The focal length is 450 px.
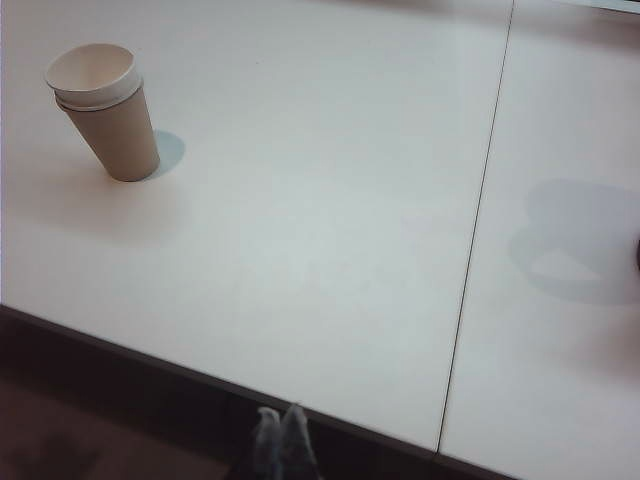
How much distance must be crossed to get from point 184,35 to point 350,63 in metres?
0.240

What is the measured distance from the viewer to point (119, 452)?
89.7 cm

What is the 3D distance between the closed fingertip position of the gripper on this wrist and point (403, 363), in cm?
26.9

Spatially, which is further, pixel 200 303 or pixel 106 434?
pixel 106 434

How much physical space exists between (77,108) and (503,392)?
0.408 meters

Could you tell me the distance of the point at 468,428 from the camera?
32.0cm

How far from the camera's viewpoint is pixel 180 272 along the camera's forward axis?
1.310 ft

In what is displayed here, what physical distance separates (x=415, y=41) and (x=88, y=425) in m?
0.940

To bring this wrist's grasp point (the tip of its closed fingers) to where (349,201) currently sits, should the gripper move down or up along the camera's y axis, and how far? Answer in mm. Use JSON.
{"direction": "up", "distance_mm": 74}

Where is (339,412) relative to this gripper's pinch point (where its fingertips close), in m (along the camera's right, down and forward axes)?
(0.019, 0.087, 0.231)

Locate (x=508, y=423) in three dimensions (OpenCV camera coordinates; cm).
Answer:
(12.9, 13.1, 32.3)

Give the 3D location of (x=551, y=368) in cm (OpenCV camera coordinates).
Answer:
(17.2, 9.9, 34.8)

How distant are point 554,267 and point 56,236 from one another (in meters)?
0.452

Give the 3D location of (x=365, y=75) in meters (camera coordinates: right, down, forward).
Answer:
(0.051, -0.209, 0.583)

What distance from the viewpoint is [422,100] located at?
551 mm

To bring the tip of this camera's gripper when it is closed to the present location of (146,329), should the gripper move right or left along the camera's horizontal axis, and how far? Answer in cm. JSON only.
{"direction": "left", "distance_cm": 13.5}

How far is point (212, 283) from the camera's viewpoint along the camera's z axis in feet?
1.289

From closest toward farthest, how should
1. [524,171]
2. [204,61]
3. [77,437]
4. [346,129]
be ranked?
[524,171] → [346,129] → [204,61] → [77,437]

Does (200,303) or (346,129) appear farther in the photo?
(346,129)

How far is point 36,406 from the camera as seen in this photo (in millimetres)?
954

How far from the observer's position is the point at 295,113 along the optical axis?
0.535 m

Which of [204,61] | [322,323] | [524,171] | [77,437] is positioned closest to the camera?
[322,323]

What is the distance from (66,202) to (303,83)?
0.993 ft

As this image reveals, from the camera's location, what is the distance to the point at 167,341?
14.17 inches

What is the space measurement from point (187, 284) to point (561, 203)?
0.364 meters

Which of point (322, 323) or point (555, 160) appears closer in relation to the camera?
point (322, 323)

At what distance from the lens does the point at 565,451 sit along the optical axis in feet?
1.022
